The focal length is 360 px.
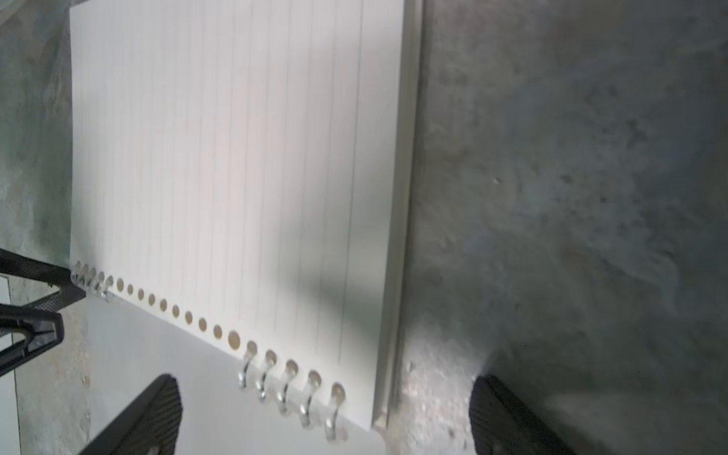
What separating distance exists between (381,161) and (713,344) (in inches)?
3.26

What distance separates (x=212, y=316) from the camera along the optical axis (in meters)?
0.153

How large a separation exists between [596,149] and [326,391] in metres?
0.107

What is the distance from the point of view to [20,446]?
11.79 inches

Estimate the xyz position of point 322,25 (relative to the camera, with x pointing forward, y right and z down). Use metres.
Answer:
(0.113, -0.014, -0.063)

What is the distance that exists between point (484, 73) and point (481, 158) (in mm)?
21

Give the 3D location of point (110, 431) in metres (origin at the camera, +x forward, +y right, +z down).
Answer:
(0.075, -0.056, 0.042)

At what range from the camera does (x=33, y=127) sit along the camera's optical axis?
22.8 centimetres

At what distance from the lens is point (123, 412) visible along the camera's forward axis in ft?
0.268

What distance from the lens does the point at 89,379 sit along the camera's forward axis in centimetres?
21.7

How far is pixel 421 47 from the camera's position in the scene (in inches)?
4.04

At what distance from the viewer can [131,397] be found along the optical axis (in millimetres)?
192

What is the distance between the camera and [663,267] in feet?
0.291

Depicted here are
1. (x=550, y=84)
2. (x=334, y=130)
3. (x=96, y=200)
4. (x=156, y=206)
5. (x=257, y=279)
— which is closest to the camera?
(x=550, y=84)

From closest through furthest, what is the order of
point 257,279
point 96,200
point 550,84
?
point 550,84
point 257,279
point 96,200

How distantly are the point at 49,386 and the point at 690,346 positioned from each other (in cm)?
36.1

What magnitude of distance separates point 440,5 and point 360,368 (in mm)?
108

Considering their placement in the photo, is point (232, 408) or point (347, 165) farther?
point (232, 408)

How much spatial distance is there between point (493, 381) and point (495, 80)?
7.3cm

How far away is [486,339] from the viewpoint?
106mm

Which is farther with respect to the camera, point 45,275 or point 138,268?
point 45,275

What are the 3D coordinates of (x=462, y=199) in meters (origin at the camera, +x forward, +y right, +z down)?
(0.104, 0.027, -0.008)

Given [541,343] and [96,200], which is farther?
[96,200]
